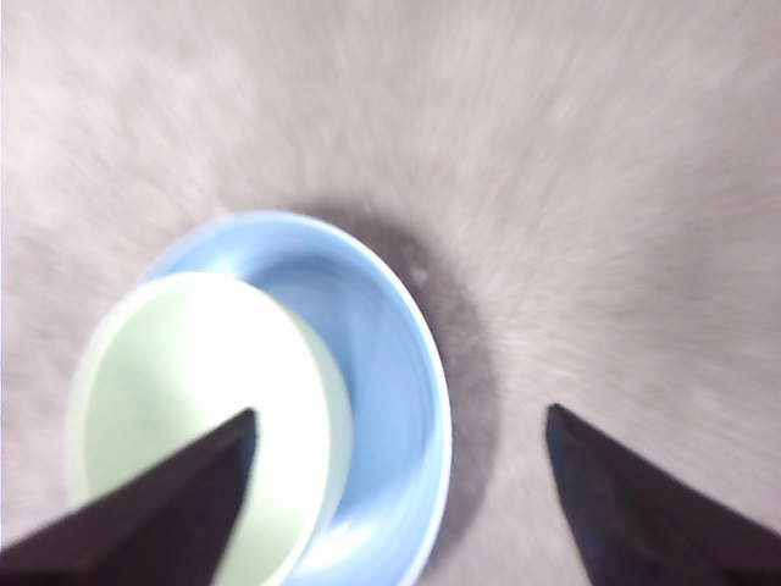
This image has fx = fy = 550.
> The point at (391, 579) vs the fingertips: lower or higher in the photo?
lower
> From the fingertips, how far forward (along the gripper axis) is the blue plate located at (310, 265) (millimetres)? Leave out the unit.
156
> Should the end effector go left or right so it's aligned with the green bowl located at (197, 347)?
left
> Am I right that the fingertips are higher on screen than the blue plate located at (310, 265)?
no
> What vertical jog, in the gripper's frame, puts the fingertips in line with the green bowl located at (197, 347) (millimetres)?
down 54
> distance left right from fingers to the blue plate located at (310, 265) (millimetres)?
left 45
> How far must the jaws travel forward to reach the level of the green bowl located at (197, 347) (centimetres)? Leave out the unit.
14.4
